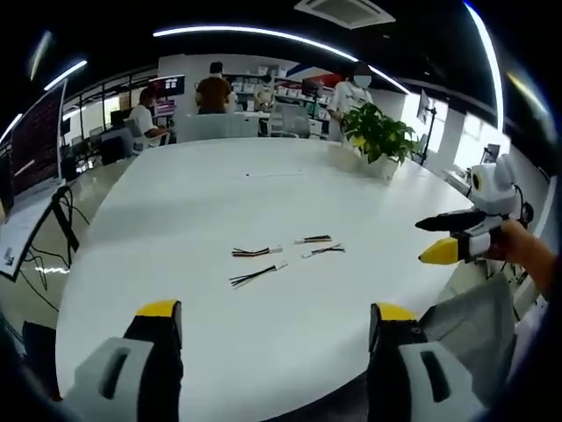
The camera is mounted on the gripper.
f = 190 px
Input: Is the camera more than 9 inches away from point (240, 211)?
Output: Yes
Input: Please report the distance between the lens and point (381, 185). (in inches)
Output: 27.5 inches
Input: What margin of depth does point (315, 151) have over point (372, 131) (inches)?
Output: 12.8 inches
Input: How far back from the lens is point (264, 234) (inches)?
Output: 14.5 inches
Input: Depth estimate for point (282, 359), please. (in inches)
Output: 7.1 inches
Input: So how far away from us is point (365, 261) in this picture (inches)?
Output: 13.1 inches
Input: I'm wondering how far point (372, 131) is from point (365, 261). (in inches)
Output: 23.3 inches
